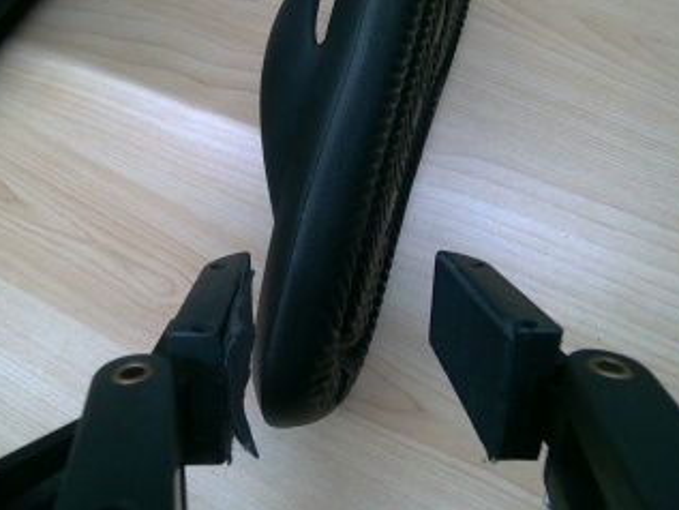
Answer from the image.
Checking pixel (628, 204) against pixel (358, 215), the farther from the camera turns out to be pixel (628, 204).
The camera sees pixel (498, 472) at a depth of 0.21 metres.
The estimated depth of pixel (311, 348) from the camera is 0.15 metres.
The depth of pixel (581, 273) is 0.23 metres.
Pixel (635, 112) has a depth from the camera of 0.26 metres.
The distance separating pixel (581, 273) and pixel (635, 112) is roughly 0.10 metres.
